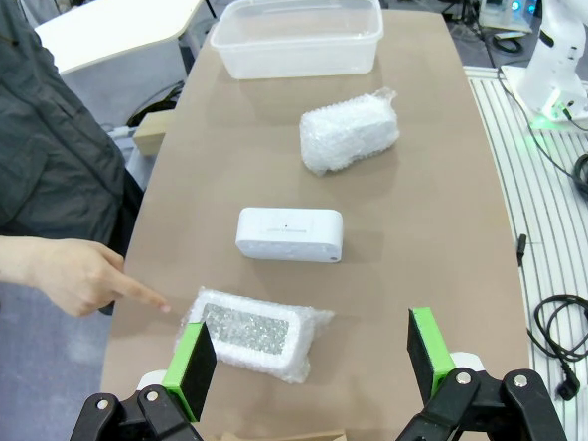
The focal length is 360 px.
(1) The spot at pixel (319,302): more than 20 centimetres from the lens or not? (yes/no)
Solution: yes
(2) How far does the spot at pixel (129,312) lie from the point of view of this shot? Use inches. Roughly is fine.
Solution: 19 inches
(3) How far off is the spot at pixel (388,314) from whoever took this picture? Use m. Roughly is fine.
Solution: 0.44 metres
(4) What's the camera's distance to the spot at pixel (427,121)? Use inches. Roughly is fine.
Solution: 23 inches
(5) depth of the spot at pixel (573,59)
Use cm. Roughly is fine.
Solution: 57 centimetres
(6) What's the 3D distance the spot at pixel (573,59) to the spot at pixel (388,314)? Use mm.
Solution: 709 millimetres
